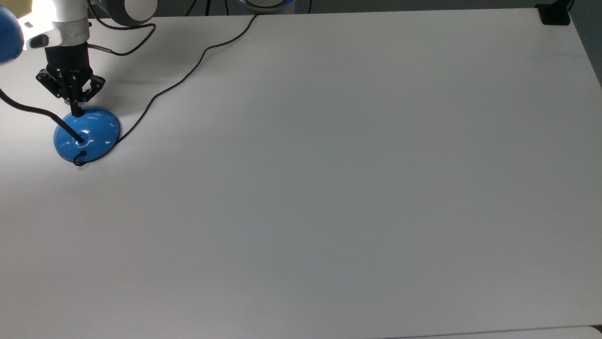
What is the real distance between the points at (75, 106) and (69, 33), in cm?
18.7
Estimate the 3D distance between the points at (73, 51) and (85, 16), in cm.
6.9
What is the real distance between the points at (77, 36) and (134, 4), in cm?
13.8
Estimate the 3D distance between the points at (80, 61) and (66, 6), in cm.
11.2
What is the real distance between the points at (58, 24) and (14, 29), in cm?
7.2
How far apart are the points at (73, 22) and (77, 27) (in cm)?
1.3
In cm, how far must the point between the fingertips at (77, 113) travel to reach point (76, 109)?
2.1
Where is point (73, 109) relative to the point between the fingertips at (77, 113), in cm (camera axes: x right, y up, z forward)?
0.2, 0.5, -2.1
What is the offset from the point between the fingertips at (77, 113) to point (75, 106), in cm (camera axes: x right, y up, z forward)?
0.8, 1.1, -2.4
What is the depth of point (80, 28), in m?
0.76
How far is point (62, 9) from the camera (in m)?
0.72
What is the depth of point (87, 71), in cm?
83.5
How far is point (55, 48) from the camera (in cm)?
77.4
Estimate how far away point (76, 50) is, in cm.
78.6
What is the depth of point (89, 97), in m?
0.87
